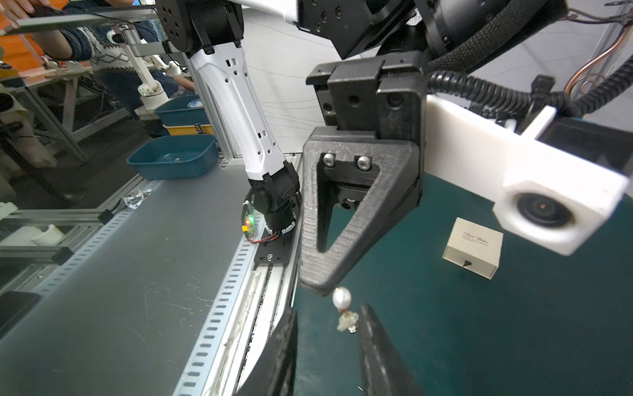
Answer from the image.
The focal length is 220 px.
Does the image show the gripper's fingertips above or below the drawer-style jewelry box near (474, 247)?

below

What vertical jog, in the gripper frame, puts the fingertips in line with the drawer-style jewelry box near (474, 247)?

down: 0.175 m

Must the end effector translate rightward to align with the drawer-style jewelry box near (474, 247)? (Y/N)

Y

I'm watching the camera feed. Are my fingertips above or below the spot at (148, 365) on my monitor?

above

